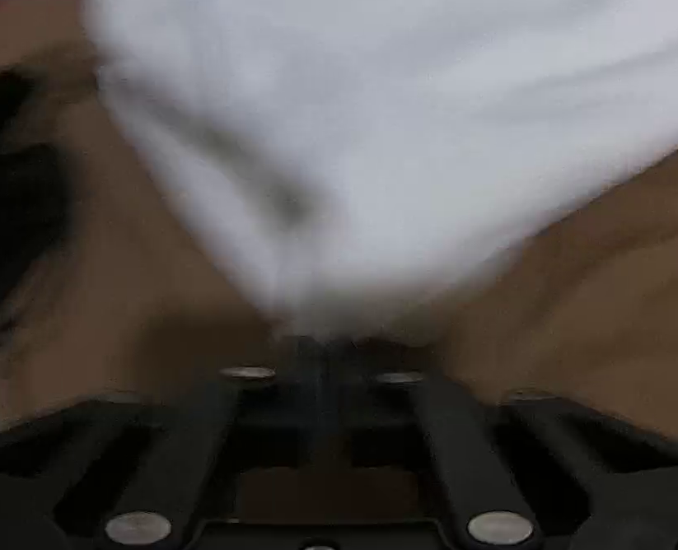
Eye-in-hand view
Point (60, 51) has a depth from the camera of 46.9 cm.
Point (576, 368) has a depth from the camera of 18.1 cm.
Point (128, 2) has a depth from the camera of 23.8 cm.
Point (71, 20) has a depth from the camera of 50.3 cm.
